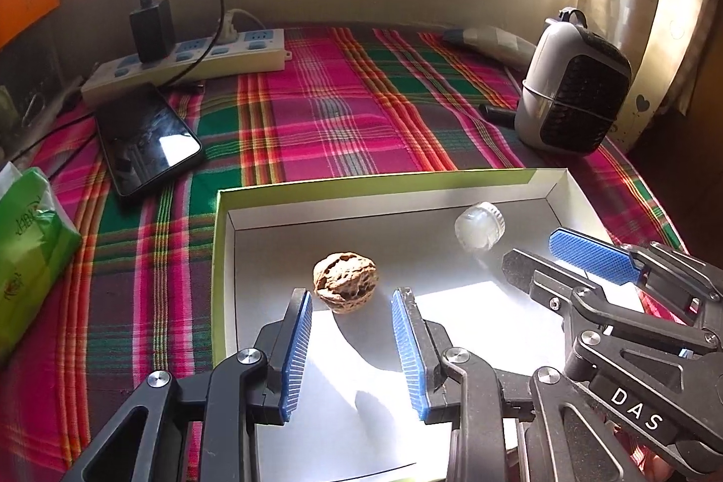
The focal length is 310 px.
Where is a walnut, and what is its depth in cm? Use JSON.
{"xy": [345, 279], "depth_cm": 13.4}
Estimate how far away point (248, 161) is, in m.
0.21
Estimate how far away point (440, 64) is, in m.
0.35
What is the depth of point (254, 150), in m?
0.21
